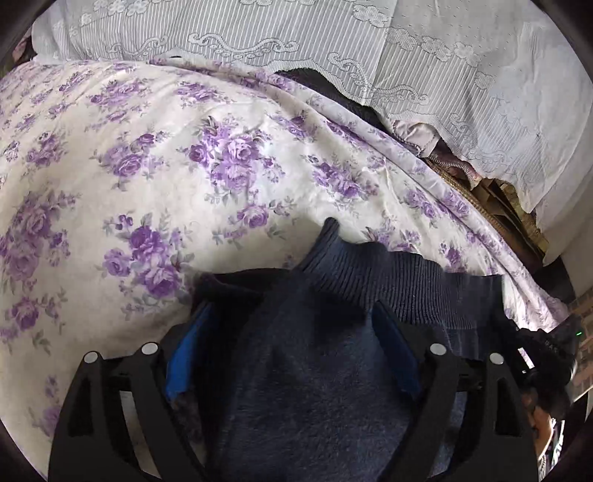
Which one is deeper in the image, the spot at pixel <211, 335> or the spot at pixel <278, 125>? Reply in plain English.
The spot at pixel <278, 125> is deeper.
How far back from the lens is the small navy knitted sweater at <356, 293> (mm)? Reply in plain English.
The depth is 129 millimeters.
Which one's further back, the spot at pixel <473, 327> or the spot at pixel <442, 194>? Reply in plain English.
The more distant is the spot at pixel <442, 194>.
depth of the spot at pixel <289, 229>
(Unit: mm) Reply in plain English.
Roughly 151 millimeters from the viewpoint.
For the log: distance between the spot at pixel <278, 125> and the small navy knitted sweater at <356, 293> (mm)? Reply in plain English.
Close to 165 millimeters.
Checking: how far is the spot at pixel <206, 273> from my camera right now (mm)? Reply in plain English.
Close to 113 millimeters.
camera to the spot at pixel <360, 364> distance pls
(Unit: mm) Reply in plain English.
The camera is 103 millimeters from the spot at pixel <360, 364>.
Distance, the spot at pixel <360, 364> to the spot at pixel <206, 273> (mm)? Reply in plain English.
Estimated: 93 millimeters.
